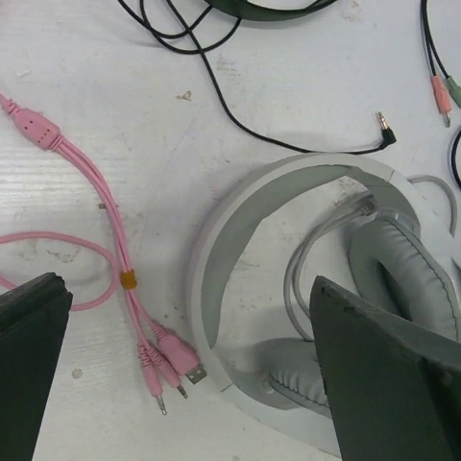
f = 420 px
- Would the white-grey headset have to move left to line up with the gripper?
- Yes.
- Hey, if I nudge the gripper 0.04 m forward, are the fingertips going to end up past the white-grey headset?
- No.
